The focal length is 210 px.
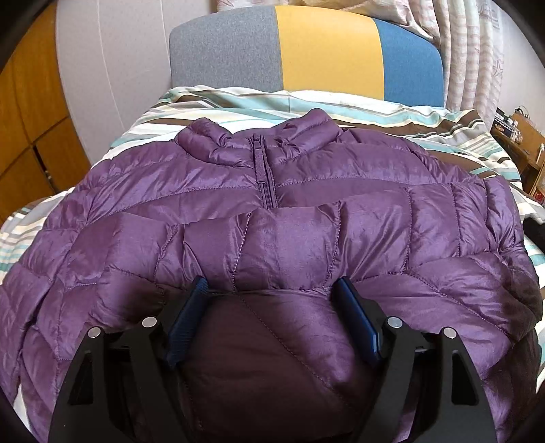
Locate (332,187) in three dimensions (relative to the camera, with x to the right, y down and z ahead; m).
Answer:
(0.044, -0.029, 0.149)

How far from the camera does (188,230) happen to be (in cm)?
12.3

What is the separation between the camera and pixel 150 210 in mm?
137

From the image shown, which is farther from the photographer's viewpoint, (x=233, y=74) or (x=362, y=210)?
(x=233, y=74)

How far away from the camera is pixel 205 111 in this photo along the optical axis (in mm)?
426

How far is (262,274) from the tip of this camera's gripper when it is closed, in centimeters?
2.4

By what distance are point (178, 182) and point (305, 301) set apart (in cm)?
12.9

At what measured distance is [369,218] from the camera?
0.120 metres

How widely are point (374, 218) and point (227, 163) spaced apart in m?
0.126

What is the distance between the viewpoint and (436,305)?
8.6cm

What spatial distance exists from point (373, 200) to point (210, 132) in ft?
0.546

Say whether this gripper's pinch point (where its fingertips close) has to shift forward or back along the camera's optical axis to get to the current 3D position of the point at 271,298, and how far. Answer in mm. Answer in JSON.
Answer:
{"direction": "back", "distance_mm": 25}

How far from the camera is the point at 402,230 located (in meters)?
0.116

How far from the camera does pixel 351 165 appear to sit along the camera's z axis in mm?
162

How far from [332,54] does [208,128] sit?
62.7 centimetres

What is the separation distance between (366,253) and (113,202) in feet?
0.636

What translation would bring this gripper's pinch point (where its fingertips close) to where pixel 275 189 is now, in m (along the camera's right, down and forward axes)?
(0.002, -0.064, 0.028)

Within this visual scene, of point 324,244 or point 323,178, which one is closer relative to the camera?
point 324,244

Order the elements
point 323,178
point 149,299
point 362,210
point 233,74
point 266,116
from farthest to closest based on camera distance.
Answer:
point 233,74 > point 266,116 > point 323,178 > point 362,210 > point 149,299

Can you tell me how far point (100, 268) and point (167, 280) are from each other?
2.14 inches

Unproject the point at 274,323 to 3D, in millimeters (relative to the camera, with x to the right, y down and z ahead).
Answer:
(1, 46, 94)

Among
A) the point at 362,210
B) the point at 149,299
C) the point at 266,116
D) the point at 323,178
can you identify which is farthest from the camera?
the point at 266,116

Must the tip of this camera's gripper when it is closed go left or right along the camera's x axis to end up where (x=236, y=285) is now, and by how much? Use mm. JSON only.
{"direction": "left", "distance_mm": 19}

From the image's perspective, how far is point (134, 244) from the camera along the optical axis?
115mm

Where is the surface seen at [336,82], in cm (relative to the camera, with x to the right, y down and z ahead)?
(21.2, -48.7, 56.5)

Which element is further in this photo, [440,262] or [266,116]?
[266,116]

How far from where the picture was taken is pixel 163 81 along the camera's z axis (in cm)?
75.8
